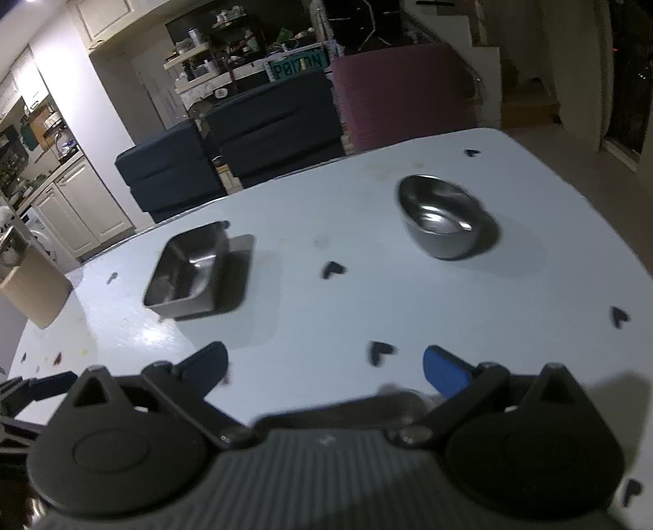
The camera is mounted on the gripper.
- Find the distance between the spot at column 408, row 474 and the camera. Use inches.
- Roughly 1.7 in from the viewpoint.
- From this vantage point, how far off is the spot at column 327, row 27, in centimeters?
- Roughly 125.6 cm from the viewpoint.
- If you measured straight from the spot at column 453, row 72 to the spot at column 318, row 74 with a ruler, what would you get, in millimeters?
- The distance is about 1172 mm.
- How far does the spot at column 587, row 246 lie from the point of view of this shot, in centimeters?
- Depth: 25.8 cm.
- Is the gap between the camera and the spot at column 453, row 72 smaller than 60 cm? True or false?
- False.
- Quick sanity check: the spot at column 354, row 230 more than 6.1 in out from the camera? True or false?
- True.
